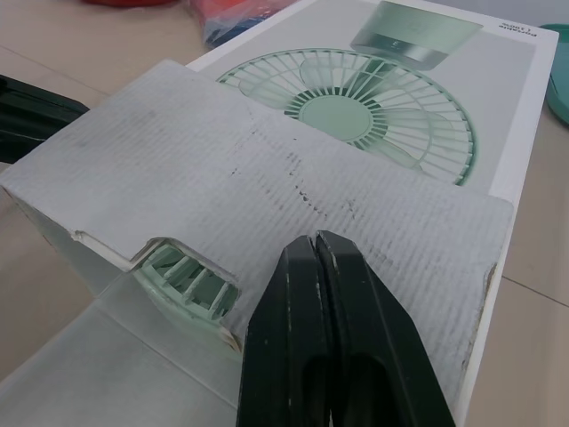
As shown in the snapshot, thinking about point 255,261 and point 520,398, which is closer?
point 255,261

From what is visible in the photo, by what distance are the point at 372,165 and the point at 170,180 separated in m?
0.070

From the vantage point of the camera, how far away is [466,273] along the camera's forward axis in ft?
0.321

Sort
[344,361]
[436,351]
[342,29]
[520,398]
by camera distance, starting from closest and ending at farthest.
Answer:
[344,361]
[436,351]
[520,398]
[342,29]

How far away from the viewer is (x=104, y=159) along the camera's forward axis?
4.75 inches

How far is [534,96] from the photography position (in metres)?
0.159

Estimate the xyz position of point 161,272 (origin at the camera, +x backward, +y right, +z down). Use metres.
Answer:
(-0.103, -0.037, 0.017)

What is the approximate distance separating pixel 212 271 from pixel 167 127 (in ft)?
0.202

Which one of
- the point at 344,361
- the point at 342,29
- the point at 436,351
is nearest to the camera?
the point at 344,361

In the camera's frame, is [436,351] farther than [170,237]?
No

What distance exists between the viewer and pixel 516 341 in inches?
6.84

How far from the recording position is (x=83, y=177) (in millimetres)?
116

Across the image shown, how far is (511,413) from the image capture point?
0.501 feet

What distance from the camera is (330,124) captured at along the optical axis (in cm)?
14.2

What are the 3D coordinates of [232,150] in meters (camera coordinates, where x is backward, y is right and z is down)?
(-0.127, -0.019, -0.023)

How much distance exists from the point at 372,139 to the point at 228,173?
58mm

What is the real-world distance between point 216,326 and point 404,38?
0.178 metres

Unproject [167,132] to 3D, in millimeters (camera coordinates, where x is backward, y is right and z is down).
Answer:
(-130, -44, -31)

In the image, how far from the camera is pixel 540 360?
168mm

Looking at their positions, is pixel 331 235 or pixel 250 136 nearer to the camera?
pixel 331 235

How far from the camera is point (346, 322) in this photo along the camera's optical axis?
0.208 ft

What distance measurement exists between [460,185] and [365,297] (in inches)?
2.94

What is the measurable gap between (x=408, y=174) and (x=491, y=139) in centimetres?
4.5
